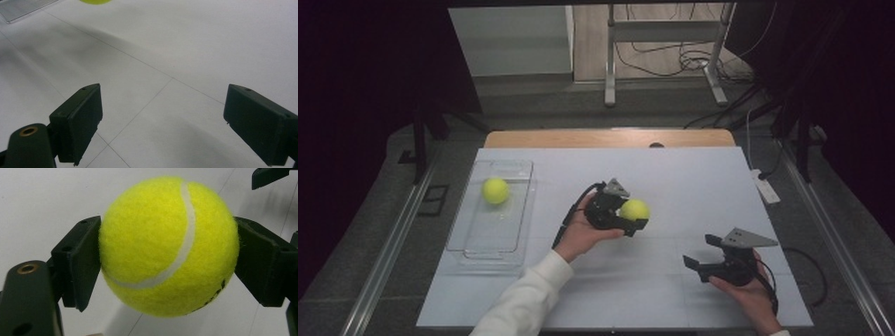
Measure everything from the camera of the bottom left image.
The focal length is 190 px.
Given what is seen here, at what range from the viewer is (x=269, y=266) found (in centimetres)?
7.6

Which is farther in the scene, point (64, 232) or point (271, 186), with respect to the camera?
point (271, 186)

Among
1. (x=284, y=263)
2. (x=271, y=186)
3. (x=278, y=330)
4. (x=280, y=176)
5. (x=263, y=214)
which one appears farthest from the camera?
(x=271, y=186)

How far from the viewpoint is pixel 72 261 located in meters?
0.074

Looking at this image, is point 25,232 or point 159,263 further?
point 25,232

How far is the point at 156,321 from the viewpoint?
0.558ft

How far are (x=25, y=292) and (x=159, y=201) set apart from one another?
59mm

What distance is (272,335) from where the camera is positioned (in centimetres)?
18.0

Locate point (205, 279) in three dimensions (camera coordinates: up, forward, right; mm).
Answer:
(-11, 79, 23)

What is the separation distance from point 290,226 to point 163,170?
18.6 cm

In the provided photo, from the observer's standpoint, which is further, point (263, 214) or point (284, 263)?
point (263, 214)

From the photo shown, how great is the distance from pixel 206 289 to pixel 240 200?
0.222 meters

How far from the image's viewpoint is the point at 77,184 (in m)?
0.227

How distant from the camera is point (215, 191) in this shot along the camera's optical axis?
0.257 metres

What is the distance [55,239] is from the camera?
19.0 cm

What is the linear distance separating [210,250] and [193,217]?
15 millimetres

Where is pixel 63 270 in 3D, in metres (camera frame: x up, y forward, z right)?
(-0.007, 0.075, -0.033)

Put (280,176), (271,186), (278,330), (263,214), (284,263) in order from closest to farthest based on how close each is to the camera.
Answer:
(284,263), (278,330), (280,176), (263,214), (271,186)

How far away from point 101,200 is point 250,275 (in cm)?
18.1

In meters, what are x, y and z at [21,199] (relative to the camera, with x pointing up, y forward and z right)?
(0.057, 0.206, -0.137)

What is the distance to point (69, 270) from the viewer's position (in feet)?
0.245

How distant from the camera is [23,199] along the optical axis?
206mm

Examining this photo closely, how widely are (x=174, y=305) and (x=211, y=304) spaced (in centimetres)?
11.6
